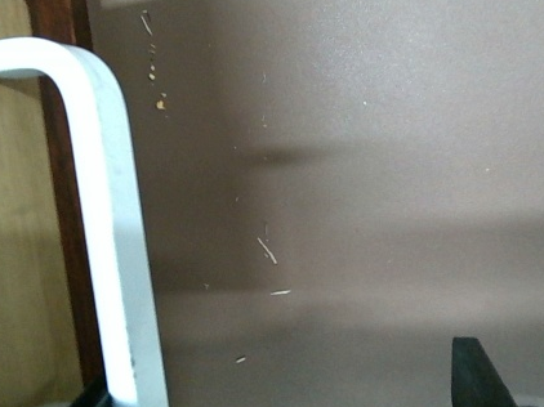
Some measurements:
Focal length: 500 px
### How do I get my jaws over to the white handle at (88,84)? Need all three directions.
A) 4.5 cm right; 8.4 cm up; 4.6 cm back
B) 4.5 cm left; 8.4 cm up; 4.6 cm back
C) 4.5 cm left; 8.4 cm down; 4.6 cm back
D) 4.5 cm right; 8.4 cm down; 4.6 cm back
B)

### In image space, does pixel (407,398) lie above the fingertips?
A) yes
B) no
B)

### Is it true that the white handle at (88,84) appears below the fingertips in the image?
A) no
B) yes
A)

